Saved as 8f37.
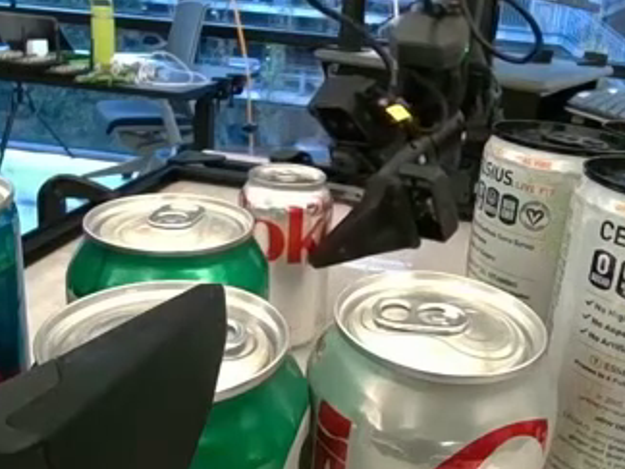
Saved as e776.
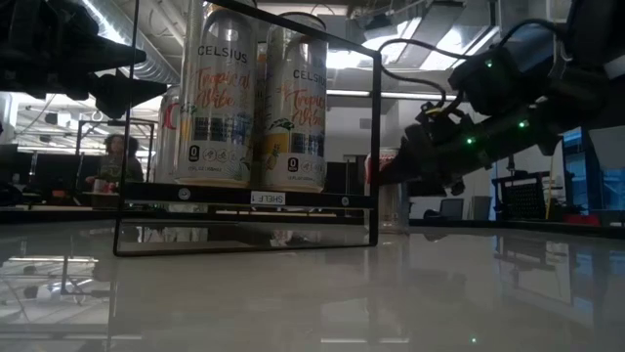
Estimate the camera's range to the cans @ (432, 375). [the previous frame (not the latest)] Looks like 0.5 feet.
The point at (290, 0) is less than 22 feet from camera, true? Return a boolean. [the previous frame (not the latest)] True
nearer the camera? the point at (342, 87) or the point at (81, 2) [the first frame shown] The point at (342, 87), it seems.
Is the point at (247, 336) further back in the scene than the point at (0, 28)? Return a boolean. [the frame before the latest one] False
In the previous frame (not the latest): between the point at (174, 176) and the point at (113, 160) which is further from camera My answer is the point at (113, 160).
